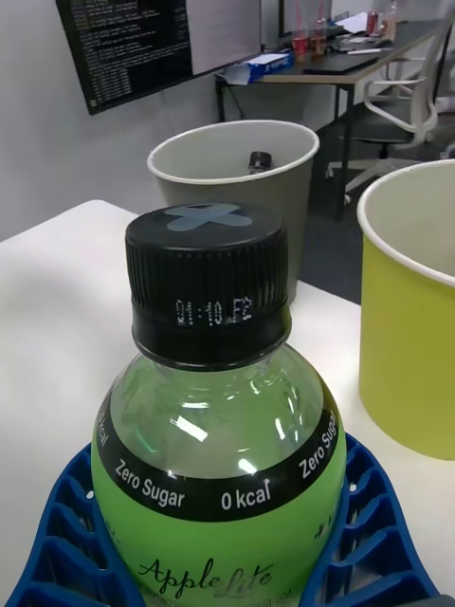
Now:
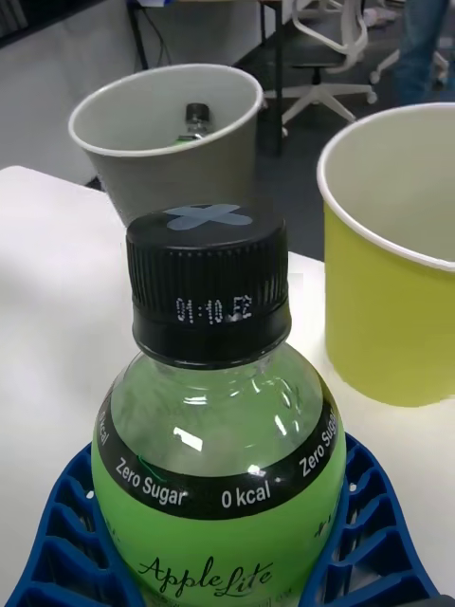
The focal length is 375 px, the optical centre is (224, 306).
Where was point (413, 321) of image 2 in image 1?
[442, 353]
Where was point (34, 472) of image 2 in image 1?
[59, 462]
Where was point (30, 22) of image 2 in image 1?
[134, 90]
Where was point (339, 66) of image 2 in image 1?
[407, 143]
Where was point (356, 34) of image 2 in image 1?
[425, 116]
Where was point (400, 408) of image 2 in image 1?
[431, 460]
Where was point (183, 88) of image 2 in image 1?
[250, 139]
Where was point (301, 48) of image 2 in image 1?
[371, 126]
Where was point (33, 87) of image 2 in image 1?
[124, 142]
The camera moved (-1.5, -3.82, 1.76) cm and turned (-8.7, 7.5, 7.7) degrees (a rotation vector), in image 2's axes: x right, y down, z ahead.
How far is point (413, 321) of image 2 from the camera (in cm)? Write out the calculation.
In image 1: (442, 353)
Lens distortion: small
Corrected for the turn = (442, 353) rotated by (8.7, -7.5, -7.7) degrees = (381, 270)
Shift in y = 270 - 321 = -51 px
Pixels from centre = 270 - 306 = -36 px
Depth = (focal length × move down - pixels from centre × move ahead) / shift = (375 × (-3.82) - (-36) × 1.76) / (-51) = (-1432.5 - (-63.36)) / (-51) = -1369.14 / (-51) = 26.8 cm
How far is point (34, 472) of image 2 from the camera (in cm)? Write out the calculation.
In image 1: (59, 462)
Lens distortion: small
Corrected for the turn = (59, 462) rotated by (8.7, -7.5, -7.7) degrees = (27, 430)
Shift in y = 430 - 472 = -42 px
Pixels from centre = 430 - 306 = 124 px
Depth = (focal length × move down - pixels from centre × move ahead) / shift = (375 × (-3.82) - 124 × 1.76) / (-42) = (-1432.5 - 218.24) / (-42) = -1650.74 / (-42) = 39.3 cm
